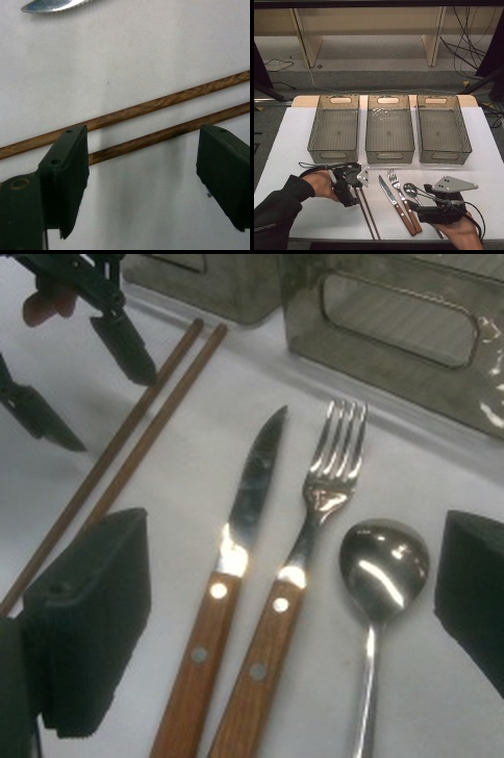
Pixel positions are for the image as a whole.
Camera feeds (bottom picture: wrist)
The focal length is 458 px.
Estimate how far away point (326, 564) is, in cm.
20.1
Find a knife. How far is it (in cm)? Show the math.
Position in the image: (248, 500)
Endpoints: (209, 579), (240, 589)
Span in the image = sqrt((240 - 209)**2 + (589 - 579)**2) = 33 px
Physical span ~ 1.5 cm
Distance = focal length * physical span / span in the image = 458 * 1.5 / 33 = 20.8 cm
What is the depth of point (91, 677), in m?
0.068
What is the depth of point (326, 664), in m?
0.175
